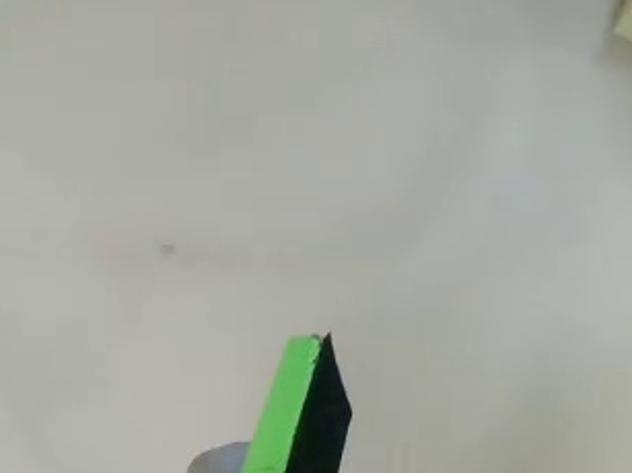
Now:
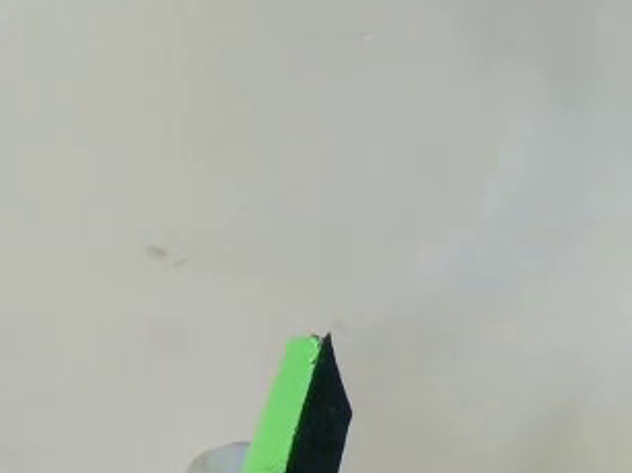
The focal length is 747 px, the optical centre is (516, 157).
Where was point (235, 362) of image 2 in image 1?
[238, 357]
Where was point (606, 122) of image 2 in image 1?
[594, 133]
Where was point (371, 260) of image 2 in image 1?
[367, 262]
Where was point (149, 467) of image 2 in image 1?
[156, 454]
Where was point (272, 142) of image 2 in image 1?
[274, 148]
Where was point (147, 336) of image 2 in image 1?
[154, 330]
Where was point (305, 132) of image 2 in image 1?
[305, 138]
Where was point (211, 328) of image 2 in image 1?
[214, 324]
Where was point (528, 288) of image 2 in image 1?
[514, 292]
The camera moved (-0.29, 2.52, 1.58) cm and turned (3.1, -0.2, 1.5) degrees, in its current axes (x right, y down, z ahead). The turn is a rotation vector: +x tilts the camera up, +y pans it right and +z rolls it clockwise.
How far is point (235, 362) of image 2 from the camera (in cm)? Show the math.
In image 1: (238, 357)
Lens distortion: too large to triangulate
Depth: about 32.0 cm
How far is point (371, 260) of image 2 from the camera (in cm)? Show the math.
In image 1: (367, 262)
Lens distortion: small
With the camera's turn undone = (367, 262) rotated by (-3.1, 0.2, -1.5) degrees = (372, 307)
Parallax in y = 307 - 260 = 47 px
Pixels from centre = 307 - 157 = 150 px
Depth = (focal length * move down - pixels from centre * move ahead) / parallax = (747 * 2.52 - 150 * 1.58) / 47 = (1882.44 - 237) / 47 = 1645.44 / 47 = 35.0 cm
